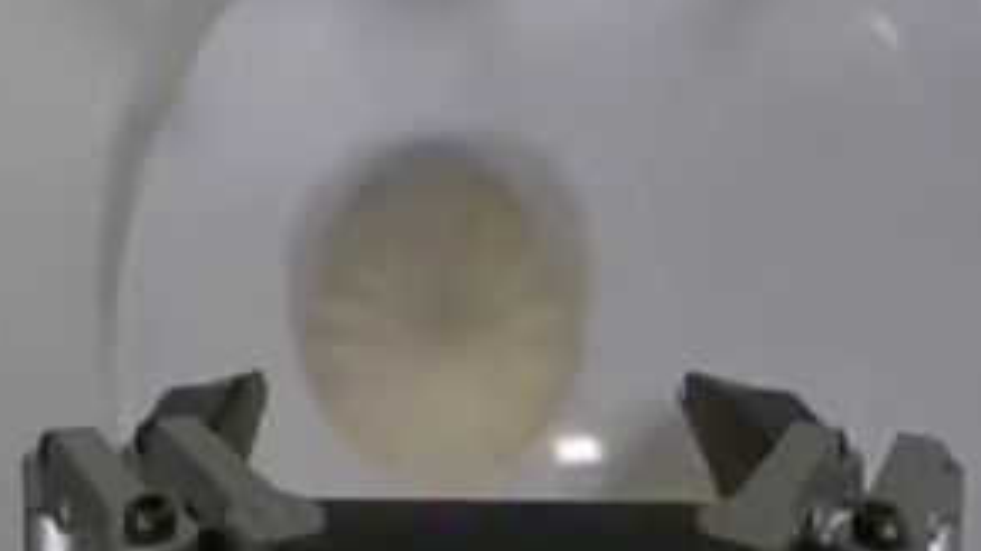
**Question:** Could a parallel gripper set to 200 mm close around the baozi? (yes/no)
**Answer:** yes

